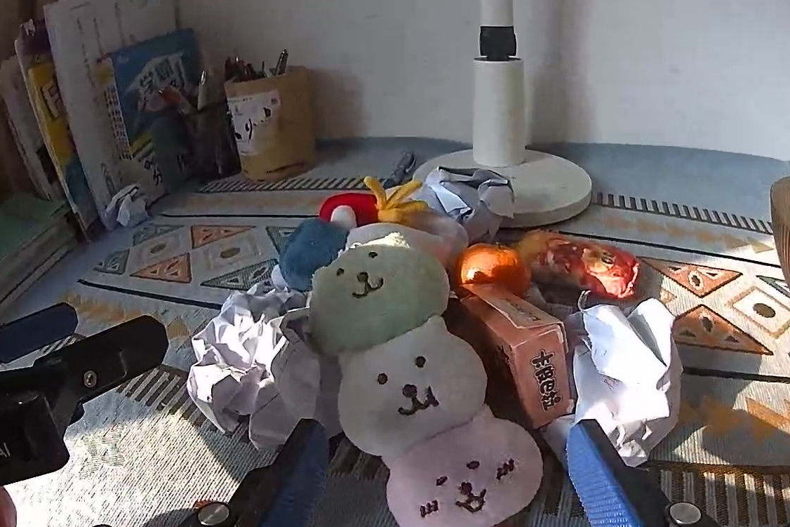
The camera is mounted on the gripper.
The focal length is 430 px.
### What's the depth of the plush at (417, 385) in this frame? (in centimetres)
13.6 centimeters.

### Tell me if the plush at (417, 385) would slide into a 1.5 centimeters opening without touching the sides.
Nope.

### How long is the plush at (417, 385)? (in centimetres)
Probably 5.1 centimeters.

